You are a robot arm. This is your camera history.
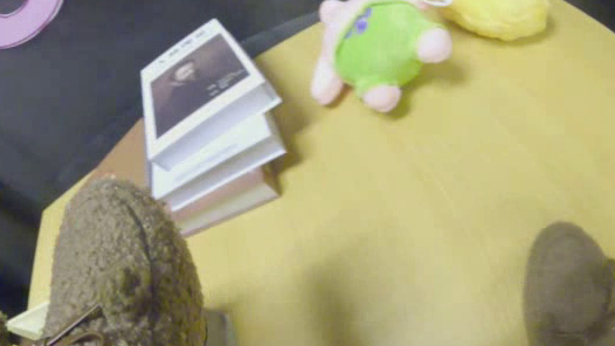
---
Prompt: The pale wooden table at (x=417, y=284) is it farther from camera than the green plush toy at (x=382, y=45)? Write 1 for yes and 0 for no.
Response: 0

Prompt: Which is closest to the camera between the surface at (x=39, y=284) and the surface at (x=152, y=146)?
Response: The surface at (x=152, y=146)

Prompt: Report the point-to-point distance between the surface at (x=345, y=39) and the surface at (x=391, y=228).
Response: Around 23.7 centimeters

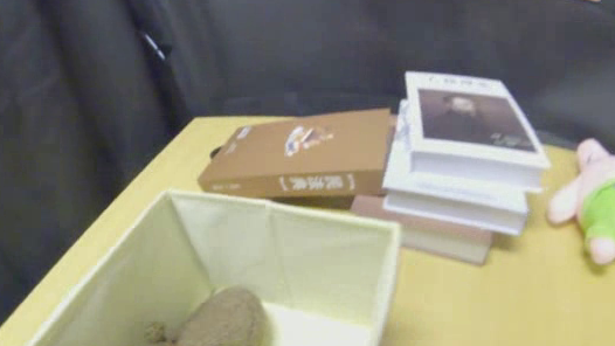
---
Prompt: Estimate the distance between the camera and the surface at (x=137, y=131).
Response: Around 82.3 centimeters

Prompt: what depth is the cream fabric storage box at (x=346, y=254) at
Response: Around 26.8 centimeters

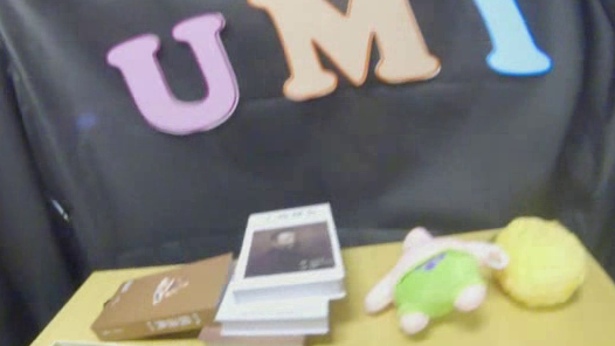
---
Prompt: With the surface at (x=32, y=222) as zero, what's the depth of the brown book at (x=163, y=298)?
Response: Around -21.3 centimeters

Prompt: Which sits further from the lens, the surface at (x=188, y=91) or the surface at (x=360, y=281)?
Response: The surface at (x=188, y=91)

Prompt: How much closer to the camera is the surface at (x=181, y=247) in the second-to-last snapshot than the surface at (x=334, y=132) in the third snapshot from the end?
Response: 15.4 centimeters

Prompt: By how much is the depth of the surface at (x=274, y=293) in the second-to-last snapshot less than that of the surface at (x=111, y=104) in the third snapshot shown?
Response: 56.0 centimeters

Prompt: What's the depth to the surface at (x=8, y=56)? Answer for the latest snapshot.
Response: Around 81.8 centimeters

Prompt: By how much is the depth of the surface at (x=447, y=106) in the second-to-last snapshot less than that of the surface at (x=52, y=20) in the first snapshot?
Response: 9.6 centimeters

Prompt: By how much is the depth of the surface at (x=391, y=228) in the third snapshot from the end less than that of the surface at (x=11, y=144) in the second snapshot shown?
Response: 18.2 centimeters

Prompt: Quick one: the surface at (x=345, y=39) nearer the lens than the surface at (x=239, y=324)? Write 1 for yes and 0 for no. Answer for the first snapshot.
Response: 0

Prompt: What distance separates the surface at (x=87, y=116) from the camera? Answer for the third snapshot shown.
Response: Around 90.9 centimeters

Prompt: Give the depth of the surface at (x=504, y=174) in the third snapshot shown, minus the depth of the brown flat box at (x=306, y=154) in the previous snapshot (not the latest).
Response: 33.1 centimeters

